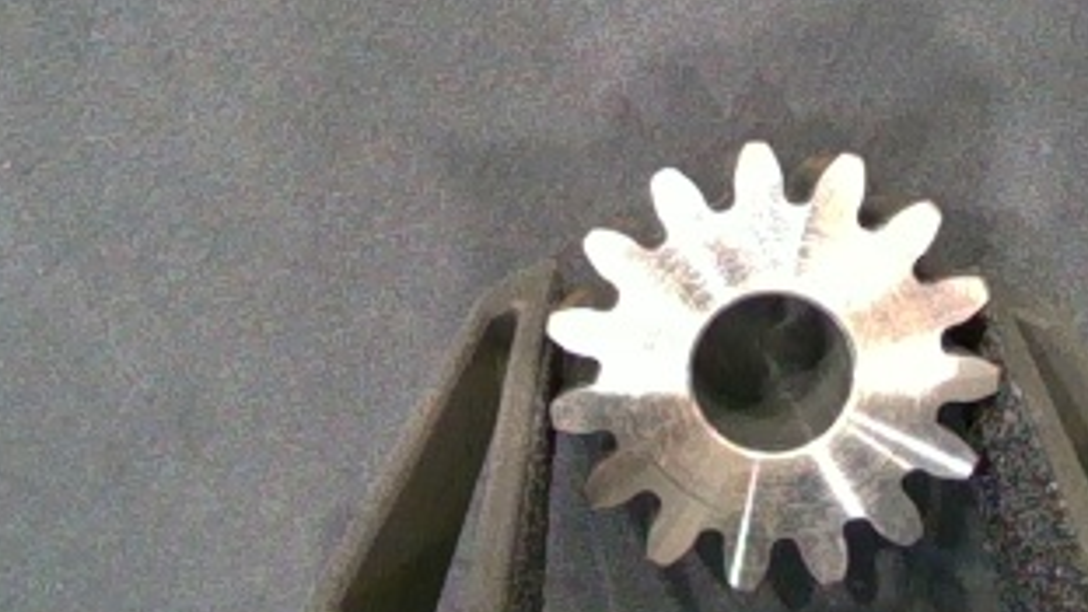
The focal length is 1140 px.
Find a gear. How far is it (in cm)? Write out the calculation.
Position in the image: (781, 375)
Edges: (753, 144), (786, 541)
Apparent size = √((786 − 753)² + (541 − 144)²) = 398 px
Real size ≈ 3.9 cm
Distance from the camera = focal length × real size ÷ apparent size = 1140 × 3.9 ÷ 398 = 11.2 cm
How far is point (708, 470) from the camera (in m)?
0.111
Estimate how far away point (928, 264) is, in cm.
13.1
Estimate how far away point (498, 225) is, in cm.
13.0
